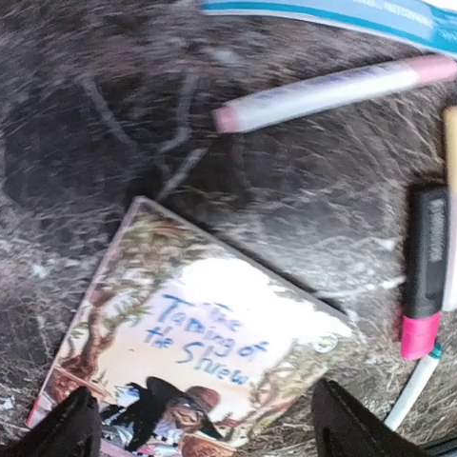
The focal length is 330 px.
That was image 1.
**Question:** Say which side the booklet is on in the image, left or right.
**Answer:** right

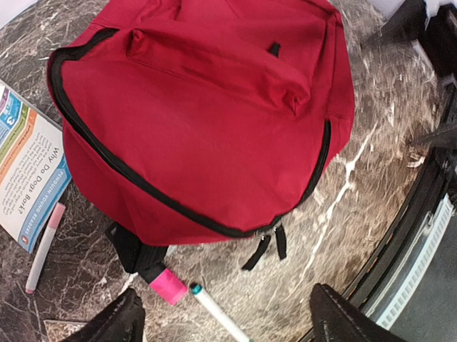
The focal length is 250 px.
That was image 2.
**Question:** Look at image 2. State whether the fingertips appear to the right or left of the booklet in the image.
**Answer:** right

